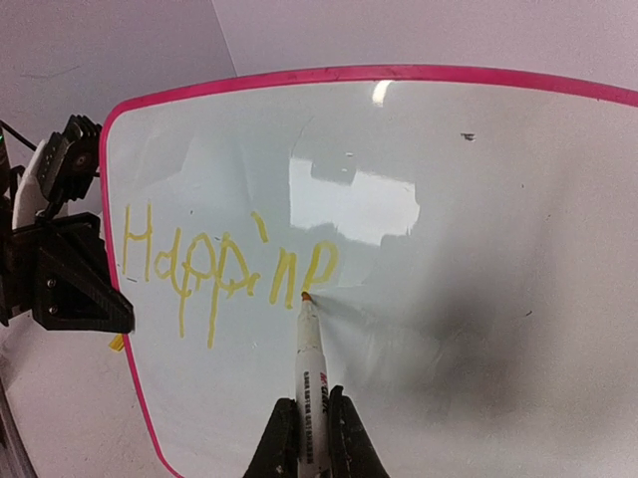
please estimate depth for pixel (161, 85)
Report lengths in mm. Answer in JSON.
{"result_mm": 597}
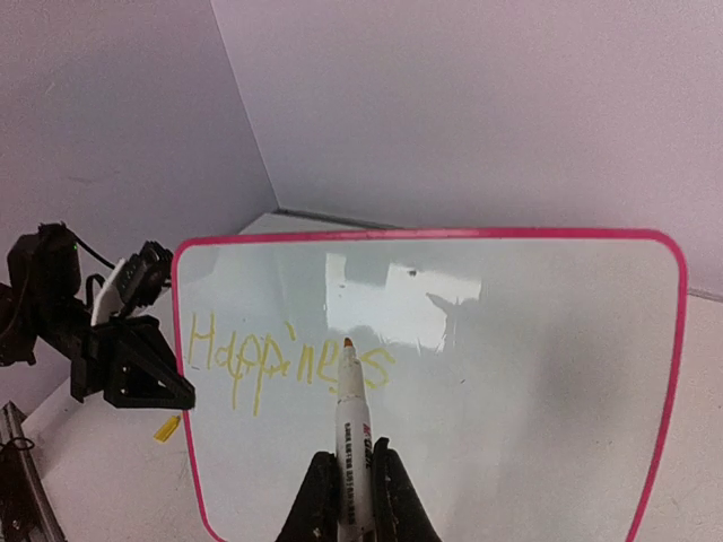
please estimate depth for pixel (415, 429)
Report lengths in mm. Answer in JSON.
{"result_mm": 218}
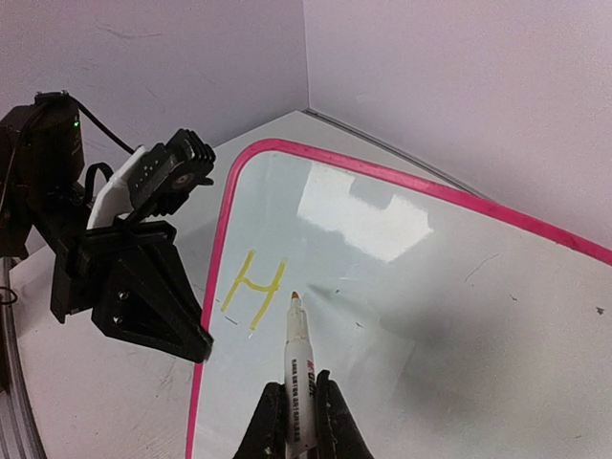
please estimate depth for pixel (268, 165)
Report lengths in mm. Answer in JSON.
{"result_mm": 155}
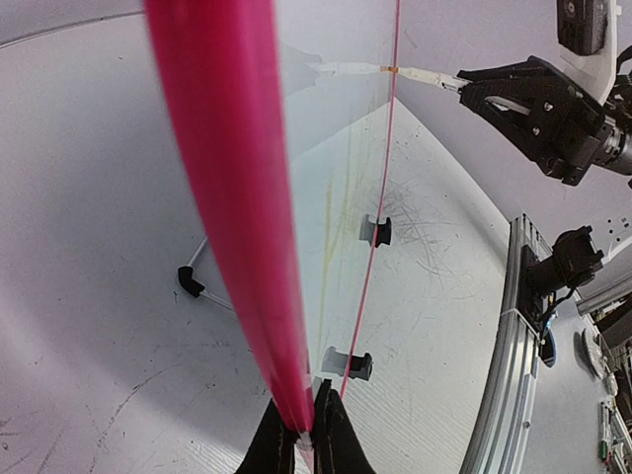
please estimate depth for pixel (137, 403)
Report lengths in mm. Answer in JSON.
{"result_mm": 185}
